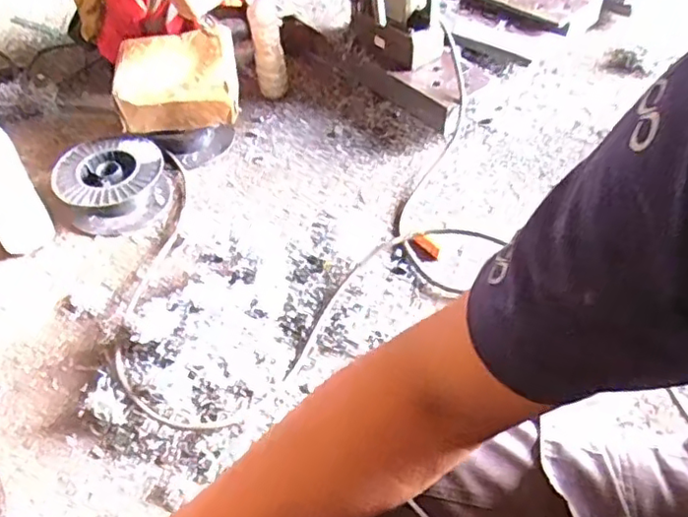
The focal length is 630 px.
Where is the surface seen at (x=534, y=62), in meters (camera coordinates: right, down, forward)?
(0.596, -0.610, 2.016)

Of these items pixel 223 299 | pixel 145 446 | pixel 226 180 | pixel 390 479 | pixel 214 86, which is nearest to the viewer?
pixel 390 479

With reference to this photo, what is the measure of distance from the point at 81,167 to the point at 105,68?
59.4 cm

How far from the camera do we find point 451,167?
172.8 cm

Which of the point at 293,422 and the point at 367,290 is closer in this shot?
the point at 293,422

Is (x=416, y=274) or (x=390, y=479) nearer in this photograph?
(x=390, y=479)

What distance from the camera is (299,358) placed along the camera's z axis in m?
1.30

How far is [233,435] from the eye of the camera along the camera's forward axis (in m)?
1.14

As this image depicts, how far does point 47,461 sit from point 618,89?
1906mm

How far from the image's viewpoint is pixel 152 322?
49.03 inches

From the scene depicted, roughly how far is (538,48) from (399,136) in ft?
1.94

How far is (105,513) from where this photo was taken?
108.9 cm

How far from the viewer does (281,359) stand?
1283 mm

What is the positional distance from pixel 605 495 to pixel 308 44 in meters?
1.80

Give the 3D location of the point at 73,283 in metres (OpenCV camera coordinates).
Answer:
(-0.634, 0.058, 1.461)

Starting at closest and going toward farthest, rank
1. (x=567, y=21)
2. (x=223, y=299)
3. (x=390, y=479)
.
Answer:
(x=390, y=479)
(x=223, y=299)
(x=567, y=21)

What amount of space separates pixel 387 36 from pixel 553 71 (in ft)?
1.94

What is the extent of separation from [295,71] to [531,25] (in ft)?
2.56

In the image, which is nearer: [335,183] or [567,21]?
[335,183]

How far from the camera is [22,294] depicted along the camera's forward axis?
1.44 metres

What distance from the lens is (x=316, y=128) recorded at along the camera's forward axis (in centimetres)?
186.8

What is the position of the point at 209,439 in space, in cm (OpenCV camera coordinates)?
(-24.8, 33.3, 113.8)

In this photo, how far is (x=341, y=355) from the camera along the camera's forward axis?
4.222 feet
